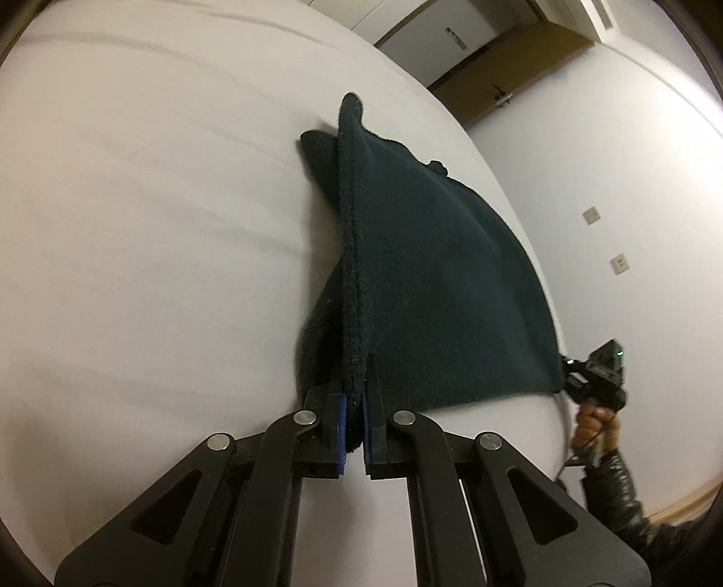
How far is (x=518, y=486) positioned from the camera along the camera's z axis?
50 millimetres

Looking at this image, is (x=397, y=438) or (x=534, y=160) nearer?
(x=397, y=438)

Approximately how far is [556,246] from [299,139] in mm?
1764

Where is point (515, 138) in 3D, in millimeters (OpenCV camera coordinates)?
(1233, -1222, 1656)

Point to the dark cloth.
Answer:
[433,279]

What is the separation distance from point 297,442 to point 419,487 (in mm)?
34

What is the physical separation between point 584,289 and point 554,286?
20.2 centimetres

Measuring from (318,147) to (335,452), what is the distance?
0.586 ft

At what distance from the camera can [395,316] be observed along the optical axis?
0.15 m

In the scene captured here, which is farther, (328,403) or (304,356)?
(304,356)

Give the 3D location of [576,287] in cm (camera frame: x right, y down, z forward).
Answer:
(128.6, -4.3, 125.8)

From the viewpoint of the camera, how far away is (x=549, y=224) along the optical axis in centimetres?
142.1

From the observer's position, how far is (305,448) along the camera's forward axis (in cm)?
6.7

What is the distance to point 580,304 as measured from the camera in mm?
1224

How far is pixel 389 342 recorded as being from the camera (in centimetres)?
14.3

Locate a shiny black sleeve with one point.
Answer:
(618, 497)

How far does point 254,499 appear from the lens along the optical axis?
0.146 feet

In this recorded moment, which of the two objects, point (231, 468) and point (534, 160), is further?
point (534, 160)

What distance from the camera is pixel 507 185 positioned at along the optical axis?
1679 millimetres
